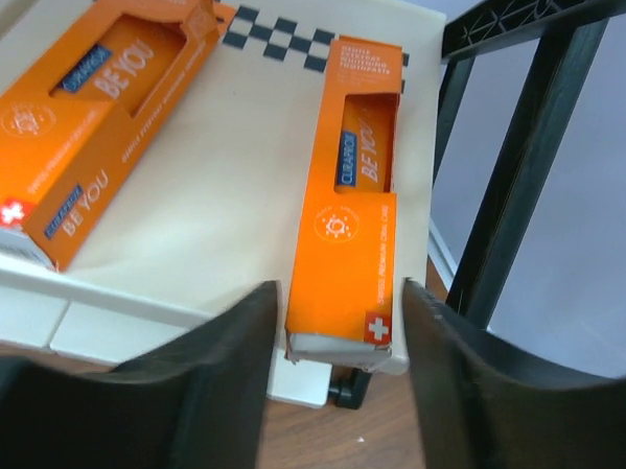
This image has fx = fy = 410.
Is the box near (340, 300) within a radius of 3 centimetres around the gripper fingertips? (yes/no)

yes

